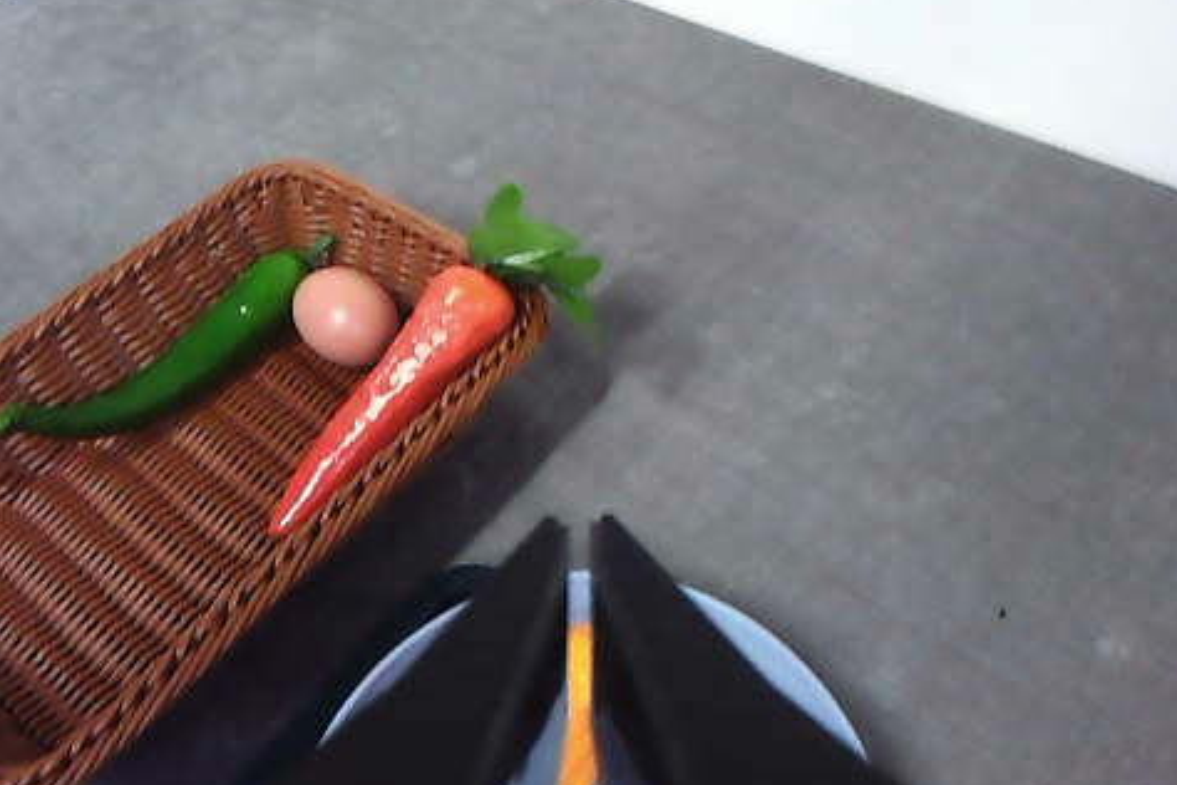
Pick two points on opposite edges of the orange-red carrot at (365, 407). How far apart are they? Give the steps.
Physical span ~ 12.0 cm
Endpoints: (286, 487), (495, 278)
Apparent span = sqrt((495 - 286)**2 + (487 - 278)**2) = 296 px
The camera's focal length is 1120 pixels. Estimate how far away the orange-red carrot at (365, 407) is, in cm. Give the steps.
Depth = focal length * physical span / apparent span = 1120 * 12.0 / 296 = 45.4 cm
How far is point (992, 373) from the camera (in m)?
0.527
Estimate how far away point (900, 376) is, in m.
0.529
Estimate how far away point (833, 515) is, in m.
0.478
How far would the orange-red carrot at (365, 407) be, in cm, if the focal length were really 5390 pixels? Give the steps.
Depth = focal length * physical span / apparent span = 5390 * 12.0 / 296 = 218.5 cm
